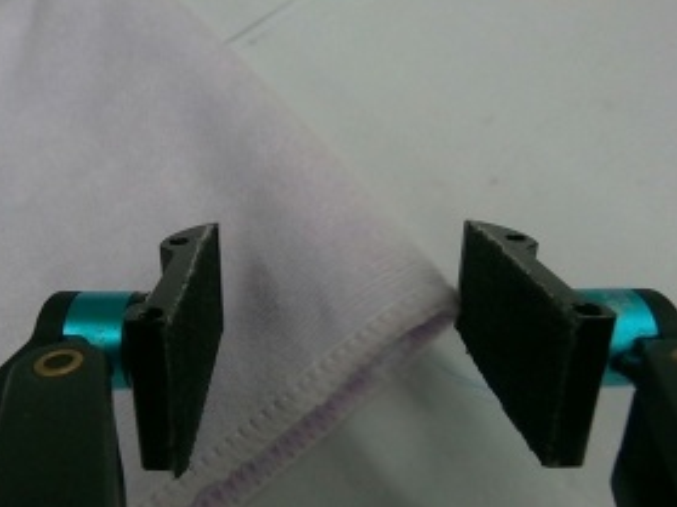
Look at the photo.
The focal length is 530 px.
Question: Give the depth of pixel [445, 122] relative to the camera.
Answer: Its depth is about 14.4 centimetres.

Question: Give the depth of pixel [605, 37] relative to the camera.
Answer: Its depth is about 15.7 centimetres.

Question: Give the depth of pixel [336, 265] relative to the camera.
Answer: Its depth is about 10.0 centimetres.

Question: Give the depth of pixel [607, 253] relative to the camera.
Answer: Its depth is about 12.9 centimetres.

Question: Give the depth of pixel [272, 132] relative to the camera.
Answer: Its depth is about 11.9 centimetres.

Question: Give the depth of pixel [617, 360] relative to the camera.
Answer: Its depth is about 7.7 centimetres.

